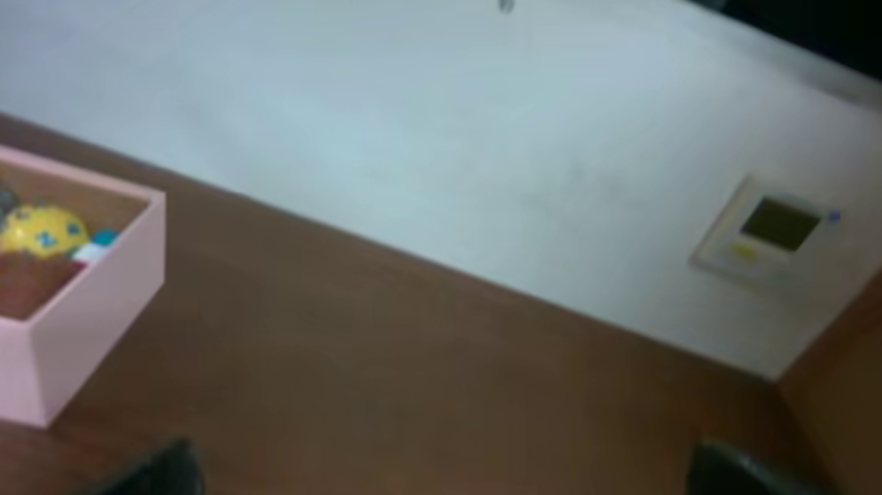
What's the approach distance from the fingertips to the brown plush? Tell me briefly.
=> Roughly 10 inches.
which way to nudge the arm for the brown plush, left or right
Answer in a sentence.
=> I'm going with left.
